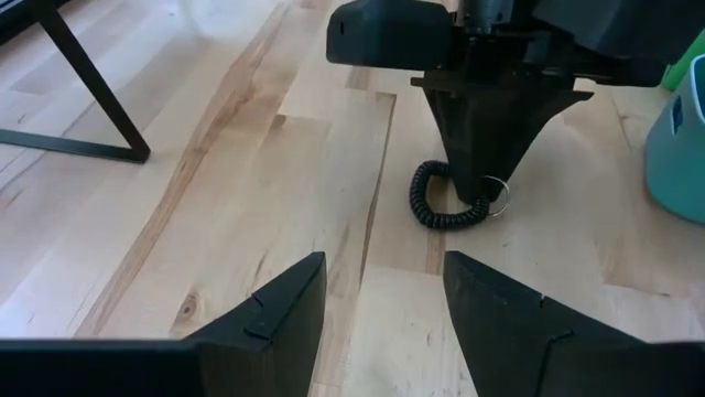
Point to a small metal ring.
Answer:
(498, 199)

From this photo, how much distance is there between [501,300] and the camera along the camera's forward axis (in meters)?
0.074

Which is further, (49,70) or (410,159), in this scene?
(49,70)

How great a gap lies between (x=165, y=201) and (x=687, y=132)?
0.306m

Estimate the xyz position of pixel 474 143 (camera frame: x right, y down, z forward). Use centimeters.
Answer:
(6.2, -3.0, 18.8)

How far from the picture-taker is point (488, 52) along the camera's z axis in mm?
160

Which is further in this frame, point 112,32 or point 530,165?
point 112,32

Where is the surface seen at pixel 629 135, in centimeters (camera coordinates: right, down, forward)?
(20.7, -5.0, 26.7)

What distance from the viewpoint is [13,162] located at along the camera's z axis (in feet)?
0.771

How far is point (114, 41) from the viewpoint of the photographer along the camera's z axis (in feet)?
1.080

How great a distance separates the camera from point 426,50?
143mm

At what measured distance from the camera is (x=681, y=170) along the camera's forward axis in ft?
0.672

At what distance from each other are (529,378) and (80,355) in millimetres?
69

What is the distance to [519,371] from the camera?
0.225 feet

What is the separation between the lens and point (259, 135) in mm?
258

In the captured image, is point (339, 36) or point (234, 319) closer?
point (234, 319)

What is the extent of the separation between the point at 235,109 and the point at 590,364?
273mm

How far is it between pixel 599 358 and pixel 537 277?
0.160m
